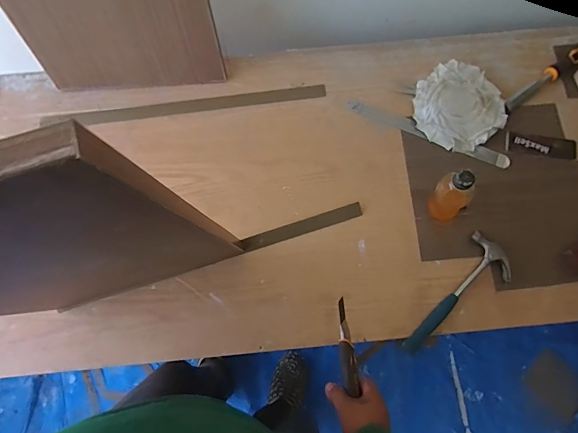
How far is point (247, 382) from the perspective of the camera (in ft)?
3.949

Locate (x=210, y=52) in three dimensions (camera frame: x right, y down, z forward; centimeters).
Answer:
(-15.0, -31.4, 75.4)

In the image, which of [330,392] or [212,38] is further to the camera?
[212,38]

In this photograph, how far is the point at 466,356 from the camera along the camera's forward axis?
3.923 ft

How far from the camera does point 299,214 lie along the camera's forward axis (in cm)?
73.8

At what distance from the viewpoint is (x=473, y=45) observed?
32.09 inches

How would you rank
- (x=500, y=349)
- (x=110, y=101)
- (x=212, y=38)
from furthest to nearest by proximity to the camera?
1. (x=500, y=349)
2. (x=110, y=101)
3. (x=212, y=38)

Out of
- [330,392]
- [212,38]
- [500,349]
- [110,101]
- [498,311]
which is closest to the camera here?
[330,392]

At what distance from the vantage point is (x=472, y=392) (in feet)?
3.883

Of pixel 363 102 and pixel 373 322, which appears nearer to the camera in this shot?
pixel 373 322

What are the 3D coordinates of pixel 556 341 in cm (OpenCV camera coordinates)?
(83.3, 39.0, 118.0)

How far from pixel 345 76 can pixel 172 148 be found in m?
0.379

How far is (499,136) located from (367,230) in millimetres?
334

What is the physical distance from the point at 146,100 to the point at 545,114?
80.8cm

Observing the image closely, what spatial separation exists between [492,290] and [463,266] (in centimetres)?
6.7

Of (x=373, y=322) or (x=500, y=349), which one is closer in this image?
(x=373, y=322)

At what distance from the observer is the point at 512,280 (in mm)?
689

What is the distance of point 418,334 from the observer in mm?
669

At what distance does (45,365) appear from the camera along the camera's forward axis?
2.337 feet

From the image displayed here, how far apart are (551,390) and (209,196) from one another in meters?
1.189

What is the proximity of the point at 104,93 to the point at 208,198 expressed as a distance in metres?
0.313

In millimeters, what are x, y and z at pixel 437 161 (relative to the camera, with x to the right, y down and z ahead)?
(289, -107, 748)

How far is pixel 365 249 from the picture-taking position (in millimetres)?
716
